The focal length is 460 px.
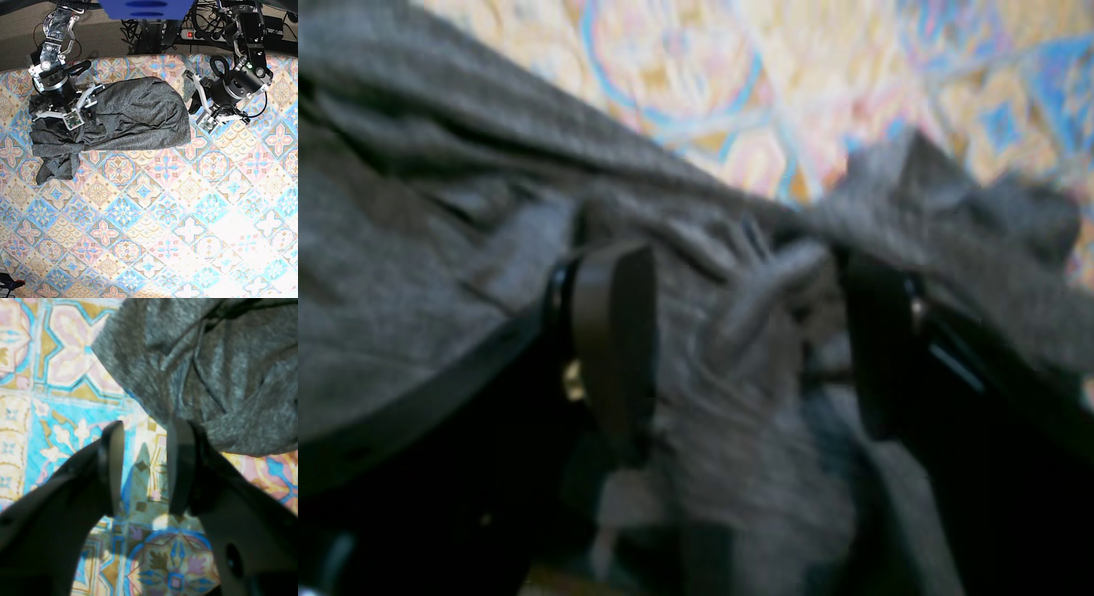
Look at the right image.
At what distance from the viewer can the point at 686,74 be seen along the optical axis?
222 mm

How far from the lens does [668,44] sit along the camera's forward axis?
0.224 m

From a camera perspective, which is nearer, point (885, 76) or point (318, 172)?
point (318, 172)

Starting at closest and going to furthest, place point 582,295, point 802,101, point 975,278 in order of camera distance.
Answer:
point 582,295 → point 975,278 → point 802,101

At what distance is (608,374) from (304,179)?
0.156 meters

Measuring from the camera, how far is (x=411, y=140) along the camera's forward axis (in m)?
0.171

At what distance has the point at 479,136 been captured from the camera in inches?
6.92

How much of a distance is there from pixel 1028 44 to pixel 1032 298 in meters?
0.239

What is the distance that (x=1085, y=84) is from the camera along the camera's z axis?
0.276 m

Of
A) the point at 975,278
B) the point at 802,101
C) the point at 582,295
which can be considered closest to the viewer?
the point at 582,295

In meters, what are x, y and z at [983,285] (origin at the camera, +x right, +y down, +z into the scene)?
(0.096, -0.004, 0.142)

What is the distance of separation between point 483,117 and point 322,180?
0.194 feet

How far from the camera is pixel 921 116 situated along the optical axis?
0.244 metres

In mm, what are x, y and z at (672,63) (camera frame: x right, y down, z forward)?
(-11, -114, 222)

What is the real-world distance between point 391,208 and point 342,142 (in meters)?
0.028

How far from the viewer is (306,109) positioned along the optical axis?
0.172 m

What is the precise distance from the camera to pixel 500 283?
146mm

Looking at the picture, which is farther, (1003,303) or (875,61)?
(875,61)

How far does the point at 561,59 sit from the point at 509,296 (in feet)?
0.415

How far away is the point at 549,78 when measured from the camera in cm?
20.8

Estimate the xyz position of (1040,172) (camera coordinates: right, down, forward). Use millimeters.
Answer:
(206, -75, 250)

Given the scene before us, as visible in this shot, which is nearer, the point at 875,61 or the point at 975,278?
the point at 975,278

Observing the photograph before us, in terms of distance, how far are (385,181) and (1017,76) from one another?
0.340 meters
